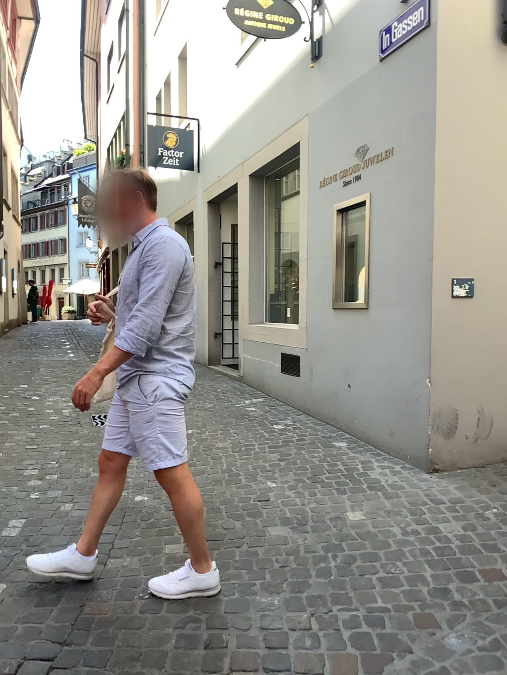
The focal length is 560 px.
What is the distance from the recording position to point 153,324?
6.70ft

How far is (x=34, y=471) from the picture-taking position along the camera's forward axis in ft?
11.9

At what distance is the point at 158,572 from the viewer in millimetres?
2430

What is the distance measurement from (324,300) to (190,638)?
318cm

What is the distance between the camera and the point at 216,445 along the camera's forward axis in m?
4.27

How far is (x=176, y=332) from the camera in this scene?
2.17 meters

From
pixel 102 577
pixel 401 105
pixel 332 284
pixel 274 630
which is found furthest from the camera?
pixel 332 284

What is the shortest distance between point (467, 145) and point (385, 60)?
0.92m

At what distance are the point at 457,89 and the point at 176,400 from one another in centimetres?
265

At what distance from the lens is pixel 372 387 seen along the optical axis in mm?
4102

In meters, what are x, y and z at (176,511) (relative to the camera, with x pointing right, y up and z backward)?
(-0.31, -0.70, -2.21)

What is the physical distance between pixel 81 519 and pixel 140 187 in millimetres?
1767

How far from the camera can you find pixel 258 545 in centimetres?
263

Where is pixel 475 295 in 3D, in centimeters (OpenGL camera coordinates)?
(138, 25, -350)

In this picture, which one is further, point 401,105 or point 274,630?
point 401,105

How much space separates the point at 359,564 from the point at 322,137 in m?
3.53

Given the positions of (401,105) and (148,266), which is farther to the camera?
(401,105)

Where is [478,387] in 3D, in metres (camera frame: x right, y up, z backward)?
(1.41, -0.33, -3.53)

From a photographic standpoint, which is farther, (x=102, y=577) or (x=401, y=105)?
(x=401, y=105)

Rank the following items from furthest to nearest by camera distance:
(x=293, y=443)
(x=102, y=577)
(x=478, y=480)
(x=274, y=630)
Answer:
1. (x=293, y=443)
2. (x=478, y=480)
3. (x=102, y=577)
4. (x=274, y=630)

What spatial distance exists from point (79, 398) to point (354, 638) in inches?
50.7

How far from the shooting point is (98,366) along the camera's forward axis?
2020mm

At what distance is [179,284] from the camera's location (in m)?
2.13
